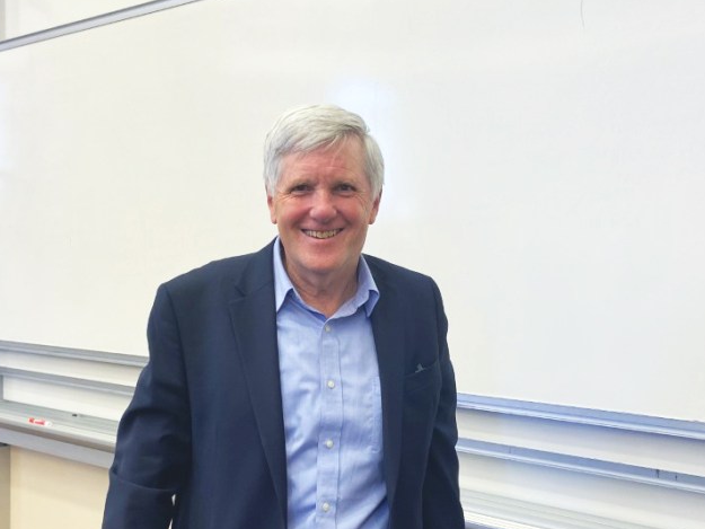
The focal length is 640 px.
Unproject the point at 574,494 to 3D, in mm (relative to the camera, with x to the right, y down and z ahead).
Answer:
(495, 513, 1461)

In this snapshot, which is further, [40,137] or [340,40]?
[40,137]

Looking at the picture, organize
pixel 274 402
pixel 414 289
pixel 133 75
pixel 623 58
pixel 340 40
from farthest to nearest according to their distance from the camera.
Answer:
1. pixel 133 75
2. pixel 340 40
3. pixel 623 58
4. pixel 414 289
5. pixel 274 402

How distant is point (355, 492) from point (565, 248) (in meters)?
0.75

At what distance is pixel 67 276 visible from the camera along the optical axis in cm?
224

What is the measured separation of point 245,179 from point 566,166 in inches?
35.0

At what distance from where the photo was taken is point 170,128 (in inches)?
78.3

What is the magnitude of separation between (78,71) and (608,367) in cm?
190

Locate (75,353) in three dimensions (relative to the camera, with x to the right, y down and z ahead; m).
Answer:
(-0.96, 0.31, 2.20)

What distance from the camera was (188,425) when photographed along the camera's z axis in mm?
997

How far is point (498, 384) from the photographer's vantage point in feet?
4.98

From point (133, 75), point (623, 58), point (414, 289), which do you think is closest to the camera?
point (414, 289)

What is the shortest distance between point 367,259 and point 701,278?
69 cm

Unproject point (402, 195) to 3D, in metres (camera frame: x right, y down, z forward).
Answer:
(0.12, -0.17, 1.61)

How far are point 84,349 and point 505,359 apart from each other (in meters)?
1.45

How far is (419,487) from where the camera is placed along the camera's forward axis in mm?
1024

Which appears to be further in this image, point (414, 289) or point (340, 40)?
point (340, 40)

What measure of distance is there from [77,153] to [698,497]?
205cm

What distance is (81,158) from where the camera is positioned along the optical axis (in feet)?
7.16

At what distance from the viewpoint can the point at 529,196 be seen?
4.80 ft

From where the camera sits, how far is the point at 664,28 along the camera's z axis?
131 centimetres

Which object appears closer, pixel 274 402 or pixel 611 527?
pixel 274 402

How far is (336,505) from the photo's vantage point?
961 millimetres
